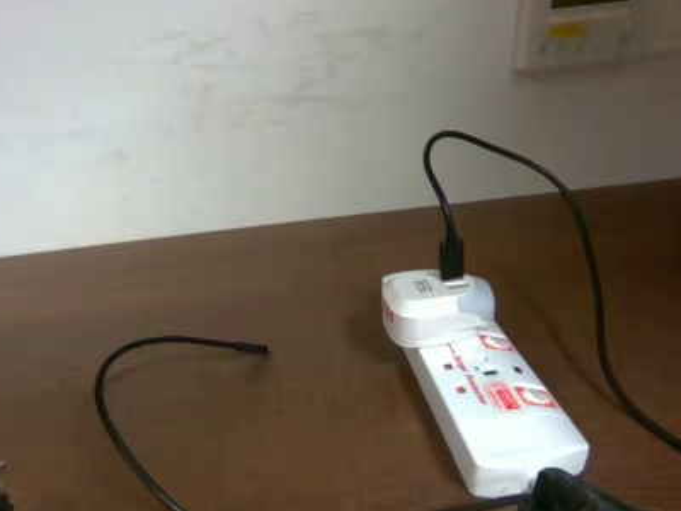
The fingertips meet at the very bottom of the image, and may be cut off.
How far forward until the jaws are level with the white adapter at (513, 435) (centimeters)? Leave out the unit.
16
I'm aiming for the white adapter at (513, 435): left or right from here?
right
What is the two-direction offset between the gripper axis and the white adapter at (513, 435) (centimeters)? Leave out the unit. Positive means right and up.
[13, -12]
